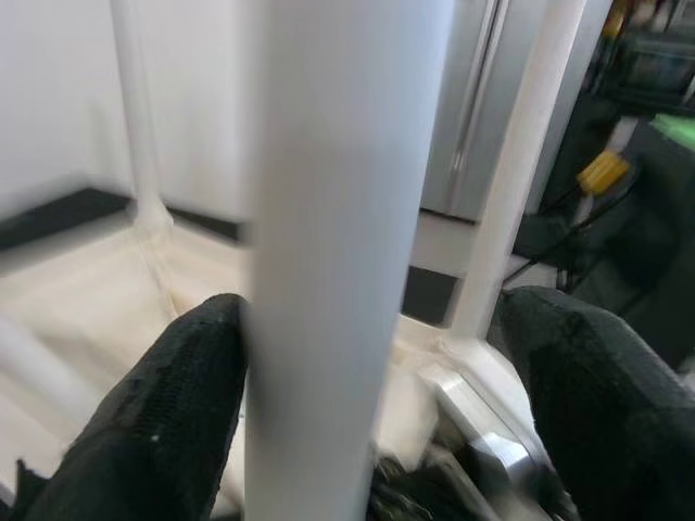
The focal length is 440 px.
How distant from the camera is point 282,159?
70mm

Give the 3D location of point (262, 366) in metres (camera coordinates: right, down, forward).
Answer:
(-0.017, 0.020, 0.084)

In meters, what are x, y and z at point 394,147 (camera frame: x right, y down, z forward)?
(0.007, -0.018, 0.068)

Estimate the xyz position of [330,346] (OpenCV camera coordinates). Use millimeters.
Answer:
(-4, 15, 79)

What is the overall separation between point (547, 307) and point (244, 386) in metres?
0.060

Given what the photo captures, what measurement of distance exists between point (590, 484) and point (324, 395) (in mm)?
45

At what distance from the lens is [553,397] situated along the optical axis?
7.6 centimetres

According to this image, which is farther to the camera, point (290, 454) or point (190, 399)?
point (290, 454)

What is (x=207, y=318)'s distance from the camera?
8.2 cm

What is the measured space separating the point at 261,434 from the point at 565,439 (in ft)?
0.184

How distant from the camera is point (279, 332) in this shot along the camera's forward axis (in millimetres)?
80

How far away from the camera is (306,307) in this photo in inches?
2.99

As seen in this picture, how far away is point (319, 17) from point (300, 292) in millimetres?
42

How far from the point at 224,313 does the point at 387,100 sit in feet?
0.160

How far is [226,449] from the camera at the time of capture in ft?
0.264

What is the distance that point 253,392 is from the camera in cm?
8.8

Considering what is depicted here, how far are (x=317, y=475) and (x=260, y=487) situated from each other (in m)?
0.015

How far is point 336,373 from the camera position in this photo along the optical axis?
8.1 cm

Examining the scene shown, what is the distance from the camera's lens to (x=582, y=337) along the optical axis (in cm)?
7.1
